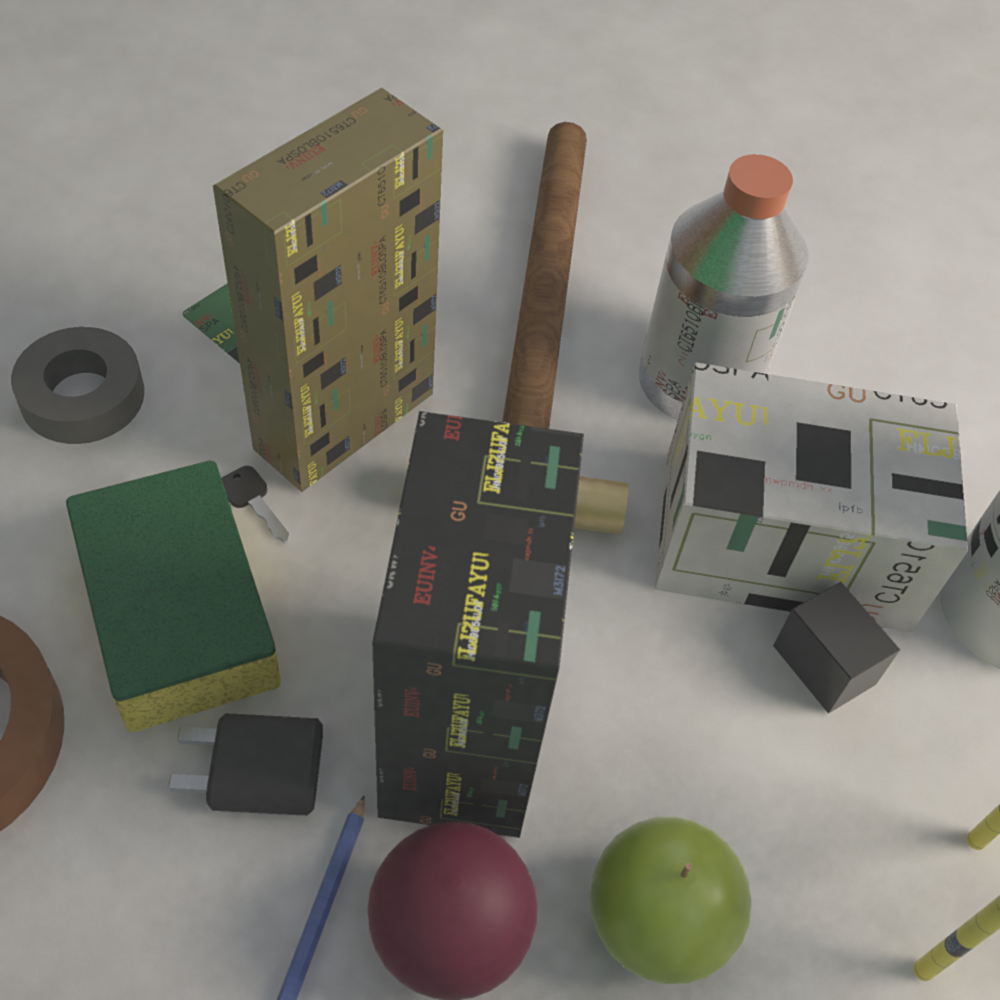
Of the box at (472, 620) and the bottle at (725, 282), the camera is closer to the box.
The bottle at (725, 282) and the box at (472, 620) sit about 25.8 centimeters from each other.
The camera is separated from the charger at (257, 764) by 54.1 centimeters.
